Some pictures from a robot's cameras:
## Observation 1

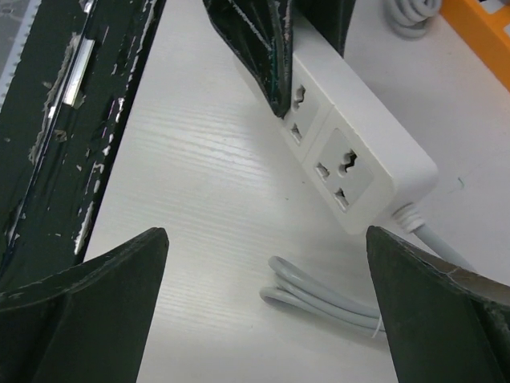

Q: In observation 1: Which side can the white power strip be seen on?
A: Right.
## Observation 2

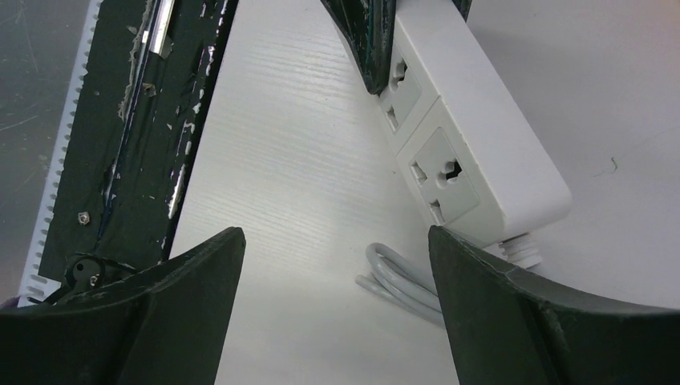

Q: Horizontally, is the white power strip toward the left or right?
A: Right.
